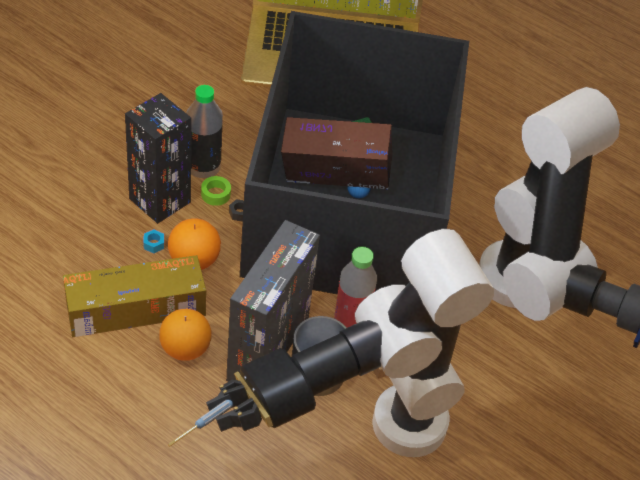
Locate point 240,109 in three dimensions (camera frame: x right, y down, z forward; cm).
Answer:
(-14.2, -23.4, 216.2)

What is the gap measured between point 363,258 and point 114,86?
67.7cm

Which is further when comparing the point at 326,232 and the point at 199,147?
the point at 199,147

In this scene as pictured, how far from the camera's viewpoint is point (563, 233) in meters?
1.684

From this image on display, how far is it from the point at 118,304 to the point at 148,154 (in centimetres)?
24.3

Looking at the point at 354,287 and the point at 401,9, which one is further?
the point at 401,9

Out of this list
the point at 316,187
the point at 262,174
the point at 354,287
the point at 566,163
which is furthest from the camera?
the point at 316,187

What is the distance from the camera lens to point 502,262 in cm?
190.6

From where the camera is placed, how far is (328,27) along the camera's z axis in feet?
6.603

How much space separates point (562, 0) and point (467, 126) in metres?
0.441

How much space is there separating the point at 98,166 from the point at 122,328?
1.123 ft

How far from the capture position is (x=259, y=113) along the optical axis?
7.085 feet

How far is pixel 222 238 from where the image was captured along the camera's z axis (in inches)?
77.45

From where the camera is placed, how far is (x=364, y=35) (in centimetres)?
201.4

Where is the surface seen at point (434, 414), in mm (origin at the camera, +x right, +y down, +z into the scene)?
(158, 241, 1670)

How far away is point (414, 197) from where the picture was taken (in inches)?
81.01

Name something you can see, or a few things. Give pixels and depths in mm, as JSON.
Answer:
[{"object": "box", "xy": [158, 157], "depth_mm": 1858}, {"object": "bottle", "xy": [355, 286], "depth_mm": 1771}]

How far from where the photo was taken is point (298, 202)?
176.3 centimetres
